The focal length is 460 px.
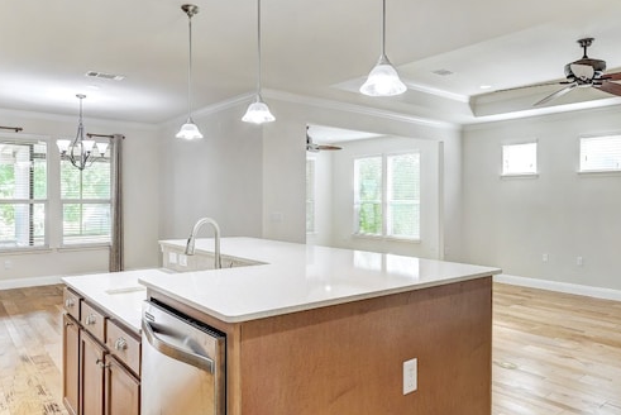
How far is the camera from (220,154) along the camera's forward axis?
6.05 m

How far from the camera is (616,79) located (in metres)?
3.81

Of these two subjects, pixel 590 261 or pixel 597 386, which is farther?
pixel 590 261

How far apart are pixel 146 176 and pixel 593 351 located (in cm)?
681

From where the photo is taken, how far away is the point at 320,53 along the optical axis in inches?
155

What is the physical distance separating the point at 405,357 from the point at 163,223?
6704 mm

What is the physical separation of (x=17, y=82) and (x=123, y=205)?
287 cm

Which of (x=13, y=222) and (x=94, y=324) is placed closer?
(x=94, y=324)

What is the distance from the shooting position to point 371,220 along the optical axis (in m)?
9.17

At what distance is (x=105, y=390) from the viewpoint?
6.83 ft

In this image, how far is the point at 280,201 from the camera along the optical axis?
5.44 metres

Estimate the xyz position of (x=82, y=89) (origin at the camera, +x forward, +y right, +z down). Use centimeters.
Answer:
(535, -261, -136)

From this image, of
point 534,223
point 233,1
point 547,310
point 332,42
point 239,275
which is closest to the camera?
point 239,275

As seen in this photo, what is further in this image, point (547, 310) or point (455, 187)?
point (455, 187)

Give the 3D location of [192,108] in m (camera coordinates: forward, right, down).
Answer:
(6.42, -1.63, -1.38)

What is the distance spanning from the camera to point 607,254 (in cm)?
592

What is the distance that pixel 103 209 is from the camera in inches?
300

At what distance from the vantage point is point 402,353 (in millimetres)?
1689

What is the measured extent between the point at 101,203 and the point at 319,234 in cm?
428

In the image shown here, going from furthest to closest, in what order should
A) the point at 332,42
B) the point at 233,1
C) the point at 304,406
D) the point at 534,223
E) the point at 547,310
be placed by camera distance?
the point at 534,223 → the point at 547,310 → the point at 332,42 → the point at 233,1 → the point at 304,406

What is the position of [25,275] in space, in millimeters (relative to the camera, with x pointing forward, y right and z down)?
(6942, -4186, 994)

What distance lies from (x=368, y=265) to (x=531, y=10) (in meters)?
2.07

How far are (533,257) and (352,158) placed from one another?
4094 millimetres
